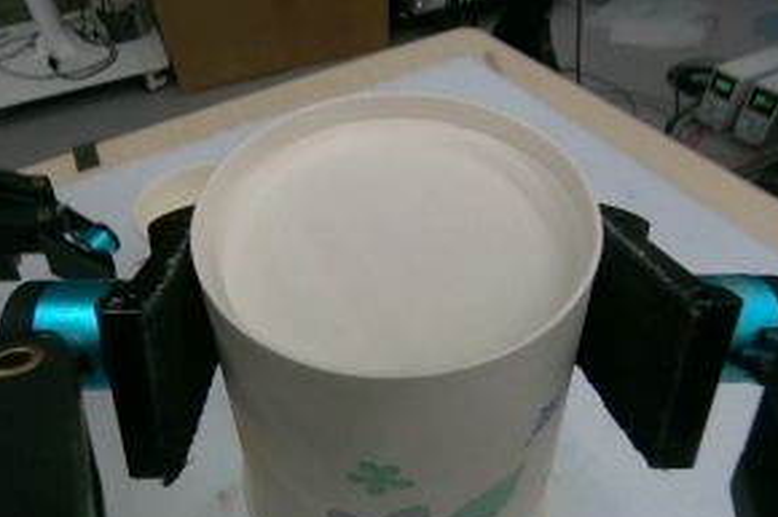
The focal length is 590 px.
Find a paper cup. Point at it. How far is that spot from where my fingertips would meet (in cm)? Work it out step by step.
Where the fingertips would meet: pixel (391, 309), depth: about 11.2 cm
Paper cup: pixel (395, 226), depth: about 9.0 cm
Ahead = object depth - fingertip depth = 9.0 - 11.2 = -2.2 cm
Right of the fingertips: about -0.1 cm
Down from the fingertips: about -1.4 cm
Straight-line distance = sqrt(ahead^2 + right^2 + down^2) = sqrt((-2.2)^2 + (-0.1)^2 + (-1.4)^2) = 2.6 cm
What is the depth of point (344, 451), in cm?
8.0
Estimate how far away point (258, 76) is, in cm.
194.3
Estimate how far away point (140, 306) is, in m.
0.074
